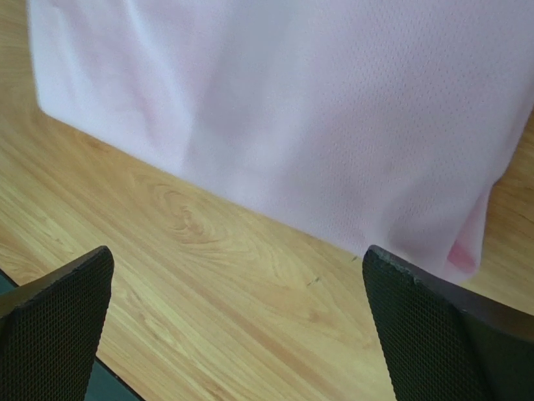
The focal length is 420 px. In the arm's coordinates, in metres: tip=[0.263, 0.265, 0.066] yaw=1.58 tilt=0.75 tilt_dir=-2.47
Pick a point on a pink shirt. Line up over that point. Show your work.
Pink shirt: at (301, 95)
Going straight down, the gripper lands at: (290, 213)
Gap right in the picture ≈ 0.004 m
Gap up in the picture ≈ 0.051 m
Picture right, in the arm's axes = (cos(yaw), sin(yaw)) = (cos(1.58), sin(1.58)) = (-0.009, 1.000)
Picture up, in the arm's axes = (-sin(yaw), cos(yaw)) = (-1.000, -0.009)
Move = gap right * picture right + gap up * picture up = 0.004 * (-0.009, 1.000) + 0.051 * (-1.000, -0.009) = (-0.051, 0.004) m
Goal = tip + move = (0.263, 0.265) + (-0.051, 0.004) = (0.212, 0.269) m
Distance to move = sqrt((-0.051)^2 + 0.004^2) = 0.051 m
Already lined up (within 0.02 m)? 0.051 >= 0.02, so no
